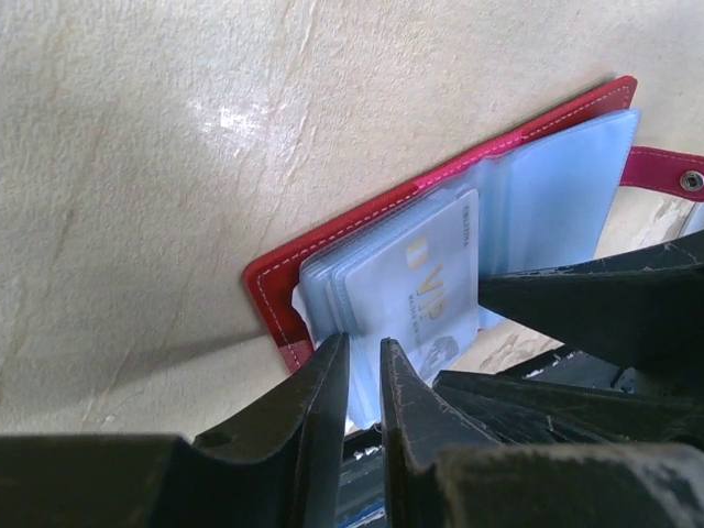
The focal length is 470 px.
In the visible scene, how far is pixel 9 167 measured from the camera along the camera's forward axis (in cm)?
9.0

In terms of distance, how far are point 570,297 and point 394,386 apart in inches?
4.05

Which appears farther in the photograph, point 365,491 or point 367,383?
point 365,491

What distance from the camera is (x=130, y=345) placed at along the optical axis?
125 millimetres

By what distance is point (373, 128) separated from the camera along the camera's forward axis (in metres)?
0.127

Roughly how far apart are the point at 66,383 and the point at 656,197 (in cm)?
29.5

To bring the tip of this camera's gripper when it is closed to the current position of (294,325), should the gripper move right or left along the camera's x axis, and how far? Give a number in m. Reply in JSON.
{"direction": "left", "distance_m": 0.022}

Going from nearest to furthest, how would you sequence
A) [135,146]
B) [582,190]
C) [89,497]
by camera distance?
[89,497], [135,146], [582,190]

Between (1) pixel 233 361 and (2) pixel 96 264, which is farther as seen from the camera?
(1) pixel 233 361

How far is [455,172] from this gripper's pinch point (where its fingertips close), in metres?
0.063

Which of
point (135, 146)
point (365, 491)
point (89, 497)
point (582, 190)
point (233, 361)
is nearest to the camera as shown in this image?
point (89, 497)

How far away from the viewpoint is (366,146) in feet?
0.426

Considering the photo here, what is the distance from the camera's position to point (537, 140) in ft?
0.529

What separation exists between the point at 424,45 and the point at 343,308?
2.96 inches

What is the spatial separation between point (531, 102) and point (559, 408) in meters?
0.100

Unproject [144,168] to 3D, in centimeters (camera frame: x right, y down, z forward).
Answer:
(-4.3, -2.0, 10.2)

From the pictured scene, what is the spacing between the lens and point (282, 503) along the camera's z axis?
5.5 cm

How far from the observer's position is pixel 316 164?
124 mm

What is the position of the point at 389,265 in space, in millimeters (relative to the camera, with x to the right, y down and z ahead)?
(12, 0, 142)

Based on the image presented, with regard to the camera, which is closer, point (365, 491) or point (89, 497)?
point (89, 497)

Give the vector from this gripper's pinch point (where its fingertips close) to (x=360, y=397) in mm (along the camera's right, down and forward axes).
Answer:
(-1, 23, 23)

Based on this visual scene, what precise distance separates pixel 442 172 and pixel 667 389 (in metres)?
0.115

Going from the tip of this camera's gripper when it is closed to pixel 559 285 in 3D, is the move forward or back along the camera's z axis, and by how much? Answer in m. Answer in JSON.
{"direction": "forward", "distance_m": 0.020}

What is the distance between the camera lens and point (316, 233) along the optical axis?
0.136 m

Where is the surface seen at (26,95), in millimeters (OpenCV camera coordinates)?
(-55, -29, 85)

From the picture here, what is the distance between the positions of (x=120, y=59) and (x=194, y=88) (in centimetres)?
1.4

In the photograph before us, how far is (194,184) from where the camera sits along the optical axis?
0.110 meters
